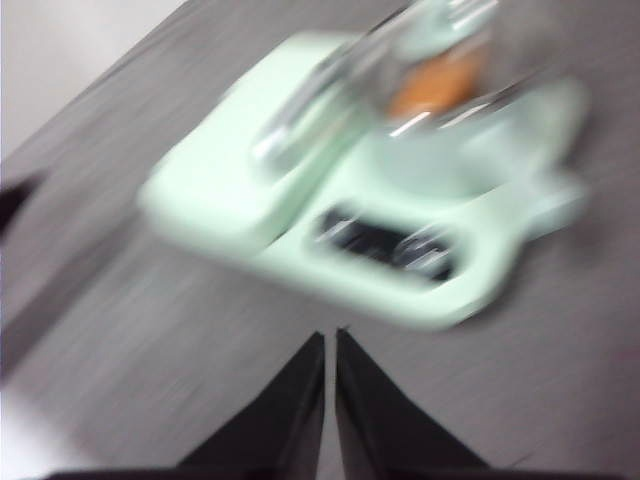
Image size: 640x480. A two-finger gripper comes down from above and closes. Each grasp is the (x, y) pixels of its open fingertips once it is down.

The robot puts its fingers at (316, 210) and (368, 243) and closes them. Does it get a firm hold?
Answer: Yes

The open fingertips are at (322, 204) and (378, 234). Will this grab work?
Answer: Yes

